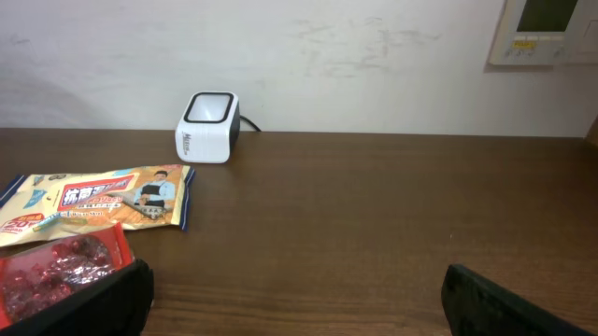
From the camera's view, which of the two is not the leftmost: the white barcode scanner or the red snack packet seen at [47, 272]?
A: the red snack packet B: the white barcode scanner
B
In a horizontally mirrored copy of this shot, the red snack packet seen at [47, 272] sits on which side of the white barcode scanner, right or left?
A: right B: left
A
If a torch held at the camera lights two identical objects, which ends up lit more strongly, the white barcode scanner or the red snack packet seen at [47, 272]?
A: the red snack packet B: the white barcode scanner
A
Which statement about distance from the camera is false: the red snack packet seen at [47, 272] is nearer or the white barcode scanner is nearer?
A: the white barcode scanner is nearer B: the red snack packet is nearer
A
